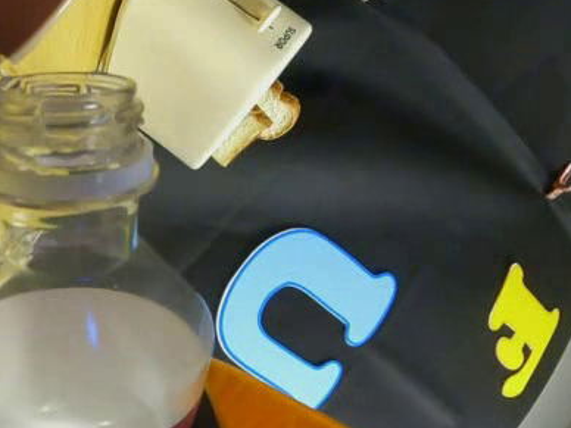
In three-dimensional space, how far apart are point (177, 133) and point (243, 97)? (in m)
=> The actual distance between point (177, 133) and point (243, 97) is close to 0.119 m.
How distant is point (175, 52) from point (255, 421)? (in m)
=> Measured point to point, point (255, 421) and point (175, 52) are 0.365 m apart.
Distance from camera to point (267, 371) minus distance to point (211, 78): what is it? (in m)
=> Behind point (211, 78), at a greater camera distance, sits point (267, 371), by 0.349 m.
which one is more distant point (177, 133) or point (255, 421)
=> Of point (177, 133) and point (255, 421), the more remote from the camera is point (177, 133).
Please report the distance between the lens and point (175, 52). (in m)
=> From the lens, point (175, 52) is about 0.389 m away.
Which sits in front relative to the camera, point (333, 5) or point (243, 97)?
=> Out of point (333, 5) and point (243, 97), closest to the camera is point (243, 97).
